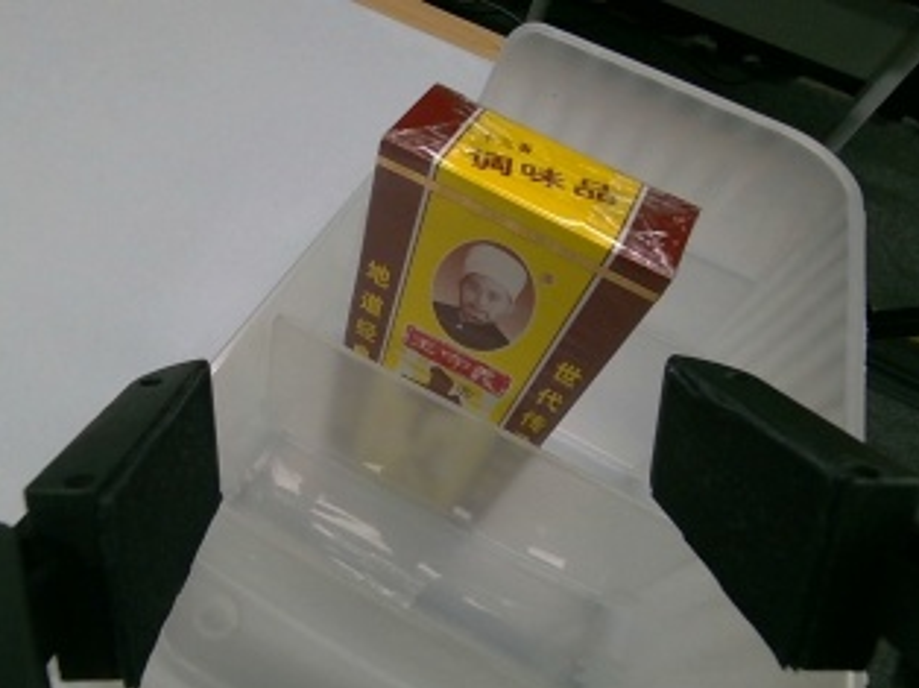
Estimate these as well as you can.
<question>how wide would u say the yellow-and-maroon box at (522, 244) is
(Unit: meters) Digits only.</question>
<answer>0.060</answer>
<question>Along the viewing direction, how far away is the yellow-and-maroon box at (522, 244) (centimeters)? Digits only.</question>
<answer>12.6</answer>
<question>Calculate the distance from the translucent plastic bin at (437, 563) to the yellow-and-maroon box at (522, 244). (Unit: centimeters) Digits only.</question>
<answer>11.9</answer>
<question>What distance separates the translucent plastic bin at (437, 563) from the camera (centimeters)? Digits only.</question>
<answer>20.4</answer>
